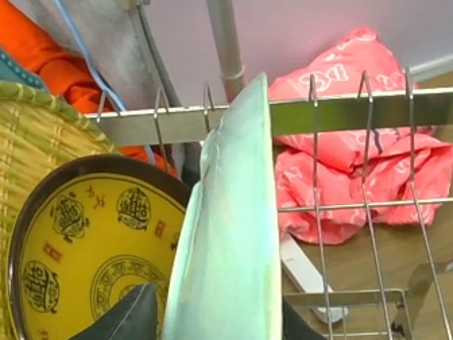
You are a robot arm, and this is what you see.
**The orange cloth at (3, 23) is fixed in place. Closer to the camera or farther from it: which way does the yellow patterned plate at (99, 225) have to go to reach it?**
Farther

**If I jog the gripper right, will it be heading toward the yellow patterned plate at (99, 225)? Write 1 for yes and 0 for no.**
0

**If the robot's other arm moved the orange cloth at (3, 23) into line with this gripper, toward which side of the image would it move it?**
Right

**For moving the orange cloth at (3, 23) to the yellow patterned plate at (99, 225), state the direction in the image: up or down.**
Down

